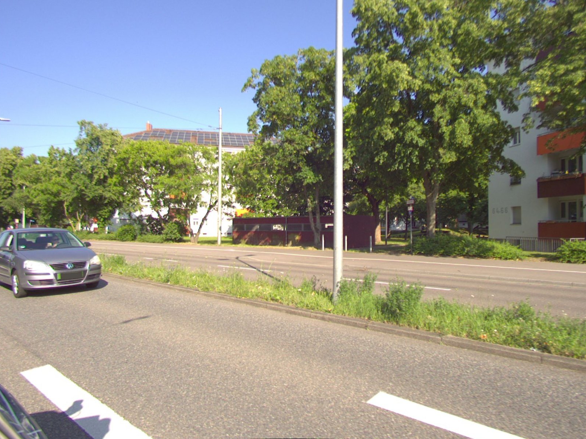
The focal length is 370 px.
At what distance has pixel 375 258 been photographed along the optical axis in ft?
53.1

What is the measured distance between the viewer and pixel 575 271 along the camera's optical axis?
11.2 meters

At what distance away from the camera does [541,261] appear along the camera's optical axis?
14.3m

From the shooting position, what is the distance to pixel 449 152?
16224 mm

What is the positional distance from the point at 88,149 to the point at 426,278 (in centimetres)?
4175

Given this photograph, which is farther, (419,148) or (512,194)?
(512,194)

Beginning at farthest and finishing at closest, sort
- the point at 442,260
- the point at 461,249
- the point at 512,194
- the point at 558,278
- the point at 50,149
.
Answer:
the point at 50,149 → the point at 512,194 → the point at 461,249 → the point at 442,260 → the point at 558,278

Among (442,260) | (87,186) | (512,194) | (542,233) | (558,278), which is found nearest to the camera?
(558,278)

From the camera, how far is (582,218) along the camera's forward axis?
795 inches

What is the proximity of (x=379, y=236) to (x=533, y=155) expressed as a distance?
13824 millimetres

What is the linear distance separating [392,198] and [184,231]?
1855cm

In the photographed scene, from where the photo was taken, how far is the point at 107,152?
132ft

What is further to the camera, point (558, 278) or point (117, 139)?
point (117, 139)

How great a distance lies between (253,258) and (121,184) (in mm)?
23743

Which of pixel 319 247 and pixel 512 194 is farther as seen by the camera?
pixel 512 194

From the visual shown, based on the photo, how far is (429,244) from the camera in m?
17.4

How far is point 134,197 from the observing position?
120ft

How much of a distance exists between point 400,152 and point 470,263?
22.3 ft

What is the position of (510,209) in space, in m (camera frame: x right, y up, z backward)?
(15.18, 0.71, -25.44)

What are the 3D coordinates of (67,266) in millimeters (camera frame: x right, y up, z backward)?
(-5422, -1103, -8825)

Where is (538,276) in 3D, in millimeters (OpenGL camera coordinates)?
(7116, -1606, -10537)

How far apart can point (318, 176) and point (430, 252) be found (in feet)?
27.6

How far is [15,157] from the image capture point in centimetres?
7564
